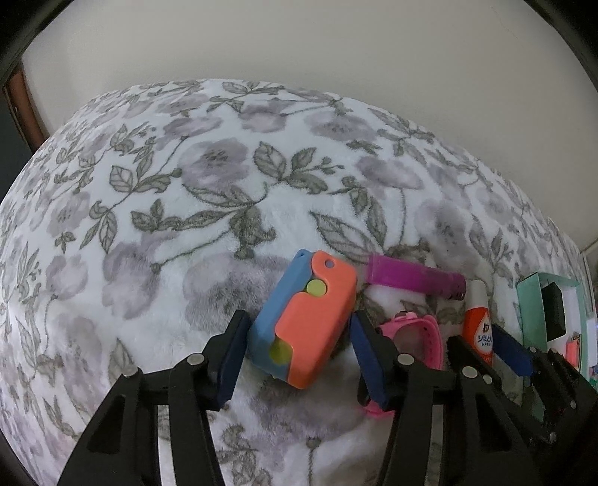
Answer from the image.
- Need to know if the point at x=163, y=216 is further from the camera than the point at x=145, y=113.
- no
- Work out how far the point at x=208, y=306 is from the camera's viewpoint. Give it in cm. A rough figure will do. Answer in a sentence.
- From the viewpoint of this photo, the point at x=208, y=306 is 12 cm away.
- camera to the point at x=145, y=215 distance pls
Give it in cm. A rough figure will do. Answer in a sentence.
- Measured from the camera, the point at x=145, y=215 is 14 cm away.
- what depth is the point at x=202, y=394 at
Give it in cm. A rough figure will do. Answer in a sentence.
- Along the camera's viewing axis, the point at x=202, y=394 is 6 cm out.
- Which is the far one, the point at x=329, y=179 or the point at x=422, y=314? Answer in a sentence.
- For the point at x=329, y=179 versus the point at x=422, y=314, the deeper object is the point at x=329, y=179.
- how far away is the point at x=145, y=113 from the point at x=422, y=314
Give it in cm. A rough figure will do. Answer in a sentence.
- In the real scene, the point at x=422, y=314 and the point at x=145, y=113 are separated by 38 cm, point to point.
